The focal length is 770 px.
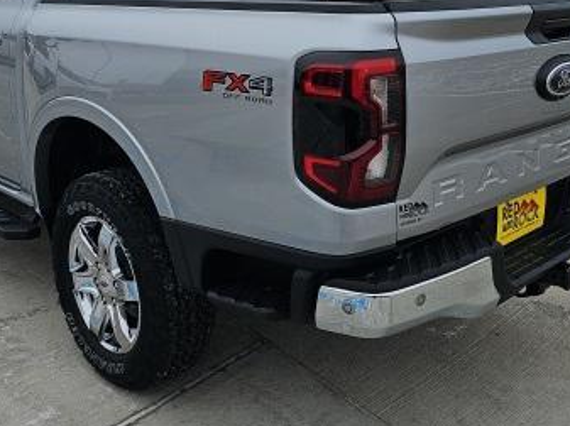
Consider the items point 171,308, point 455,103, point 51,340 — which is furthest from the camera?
point 51,340

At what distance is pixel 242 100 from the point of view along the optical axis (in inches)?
85.3

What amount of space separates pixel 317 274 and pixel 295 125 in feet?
1.39

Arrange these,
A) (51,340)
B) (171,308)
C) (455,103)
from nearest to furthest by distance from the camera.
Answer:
(455,103), (171,308), (51,340)

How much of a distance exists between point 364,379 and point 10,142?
5.84ft

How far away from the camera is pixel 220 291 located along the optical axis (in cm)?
242

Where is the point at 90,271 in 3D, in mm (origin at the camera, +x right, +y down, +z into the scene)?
(-740, 219, 2975)

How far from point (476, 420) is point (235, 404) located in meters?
0.85

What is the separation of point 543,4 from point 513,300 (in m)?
1.66

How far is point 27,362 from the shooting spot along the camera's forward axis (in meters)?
3.12

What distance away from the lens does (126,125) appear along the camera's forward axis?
2578 mm

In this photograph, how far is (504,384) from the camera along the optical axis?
2998mm

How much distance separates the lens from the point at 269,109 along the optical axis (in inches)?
82.6

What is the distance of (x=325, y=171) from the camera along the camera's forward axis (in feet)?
6.75

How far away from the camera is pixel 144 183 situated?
2.68 meters

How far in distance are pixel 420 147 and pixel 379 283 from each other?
392mm

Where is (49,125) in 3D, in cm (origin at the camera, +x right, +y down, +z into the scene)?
(-92, -34, 299)

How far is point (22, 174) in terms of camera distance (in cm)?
331

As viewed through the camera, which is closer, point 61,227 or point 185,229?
point 185,229

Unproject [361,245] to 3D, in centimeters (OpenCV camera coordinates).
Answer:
(21, 9, 212)

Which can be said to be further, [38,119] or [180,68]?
[38,119]

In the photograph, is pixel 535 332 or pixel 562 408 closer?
pixel 562 408

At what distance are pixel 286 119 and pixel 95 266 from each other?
1.20 m
